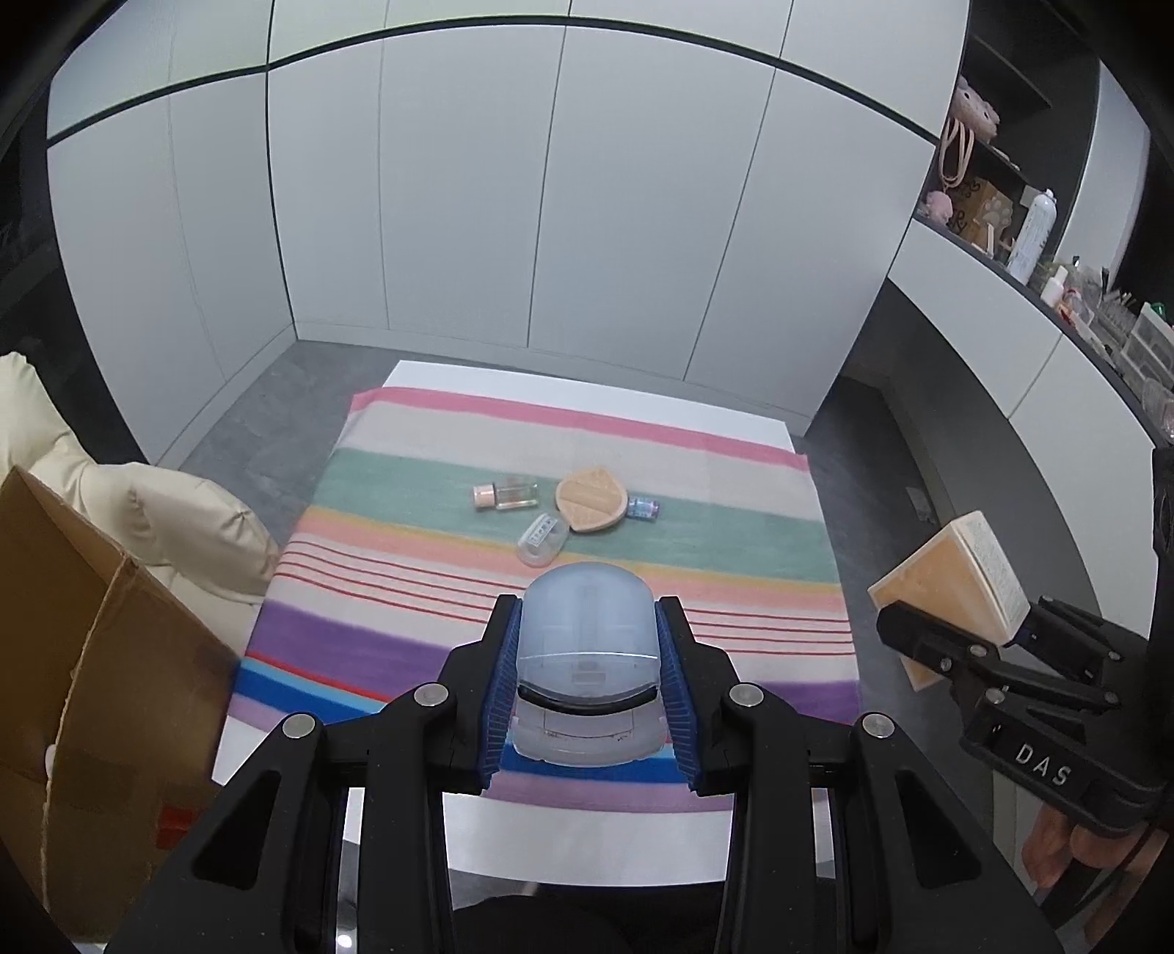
Prompt: To drag the flat beige box located at (947, 580) toward the centre of the photo, which way should it be pulled, left or right? Answer in JSON.
Response: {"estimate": "left"}

Prompt: To set a sponge in the same half of the image as the part of the flat beige box located at (947, 580), should the robot put it in the right or left half? Answer in JSON.
Response: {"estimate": "right"}

